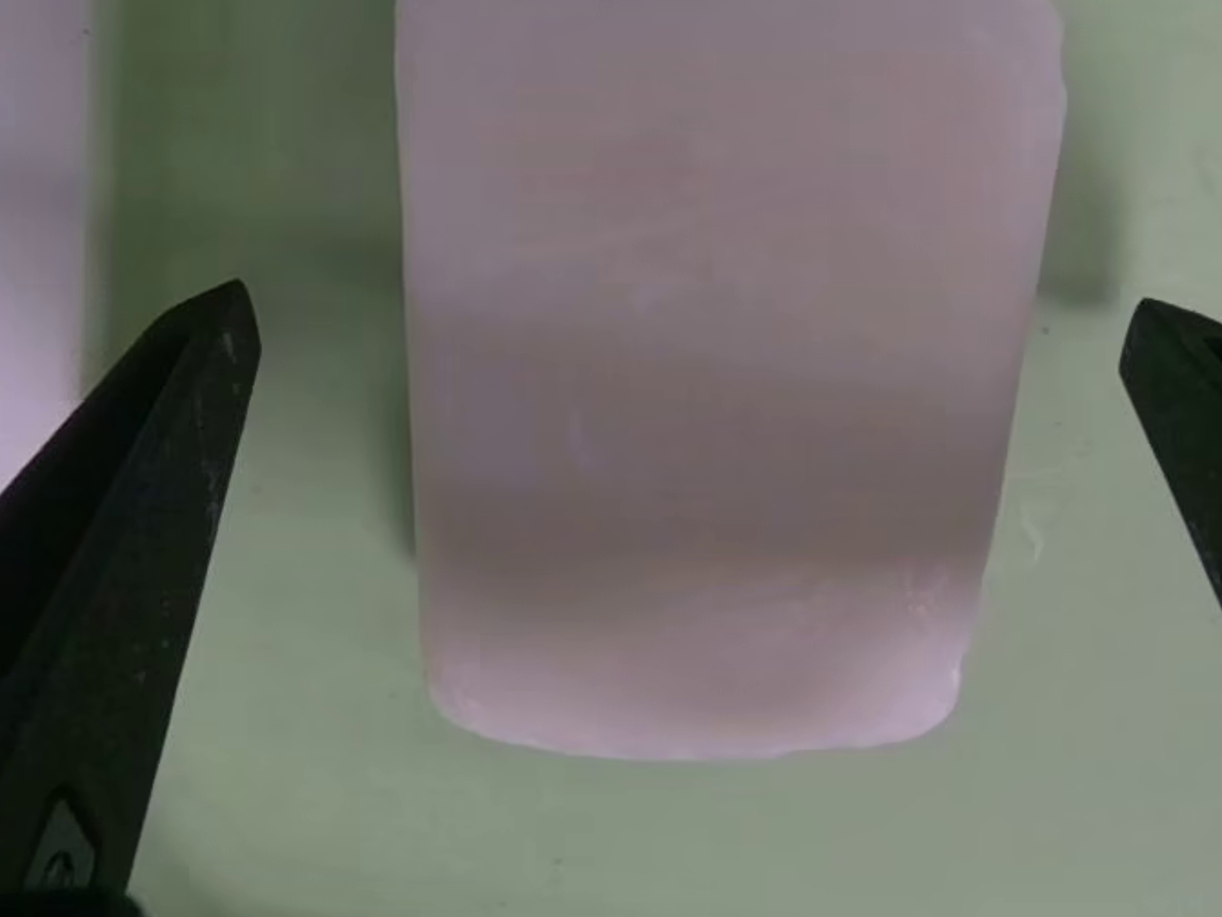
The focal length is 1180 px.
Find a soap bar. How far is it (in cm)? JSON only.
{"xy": [730, 113], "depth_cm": 10.1}
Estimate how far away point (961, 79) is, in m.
0.101
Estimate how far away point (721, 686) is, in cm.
12.4
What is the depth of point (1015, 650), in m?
0.156
